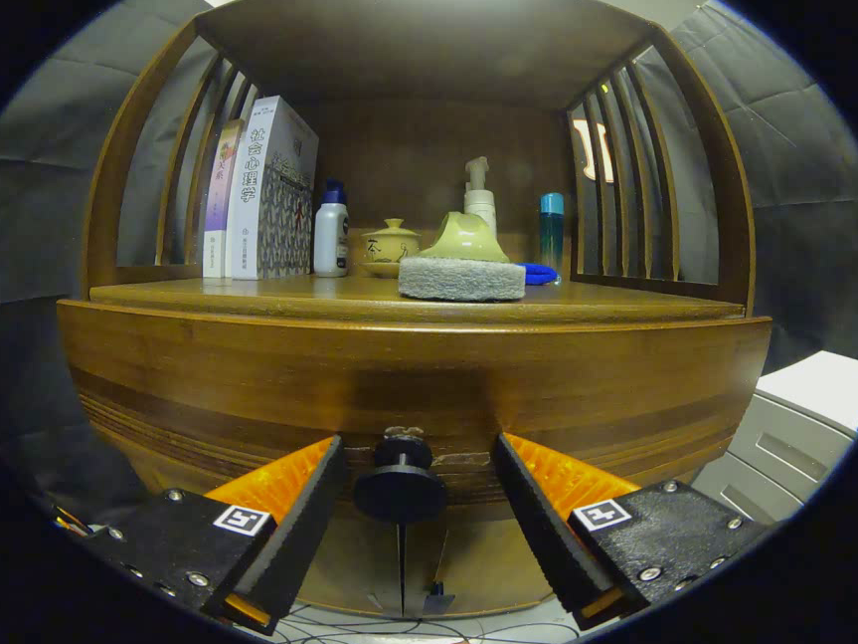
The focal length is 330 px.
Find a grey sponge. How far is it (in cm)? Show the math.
Location: (439, 279)
Opposite edges: (398, 276), (523, 284)
Size in the image = √((523 − 398)² + (284 − 276)²) = 125 px
True size ≈ 7.2 cm
Depth = focal length × true size / size in the image = 330 × 7.2 / 125 = 19.0 cm
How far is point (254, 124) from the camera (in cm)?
28.4
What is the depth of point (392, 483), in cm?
11.3
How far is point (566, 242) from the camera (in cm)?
50.4
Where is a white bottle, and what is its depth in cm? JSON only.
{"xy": [333, 214], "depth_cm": 37.5}
